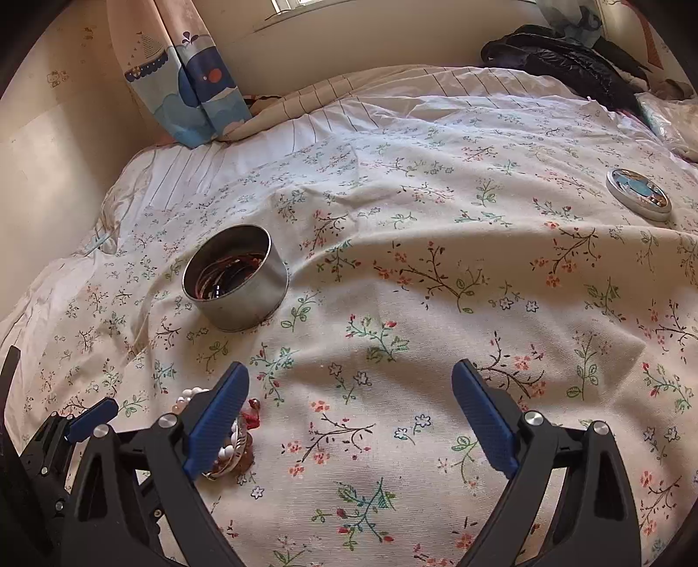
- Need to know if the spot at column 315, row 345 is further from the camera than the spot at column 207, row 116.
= no
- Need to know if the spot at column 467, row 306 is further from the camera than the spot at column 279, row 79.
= no
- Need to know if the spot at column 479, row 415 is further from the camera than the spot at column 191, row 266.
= no
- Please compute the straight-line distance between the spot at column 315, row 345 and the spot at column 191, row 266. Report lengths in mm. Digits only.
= 161
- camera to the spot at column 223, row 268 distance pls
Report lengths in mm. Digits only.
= 264
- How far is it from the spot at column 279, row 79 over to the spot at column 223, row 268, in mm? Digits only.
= 948
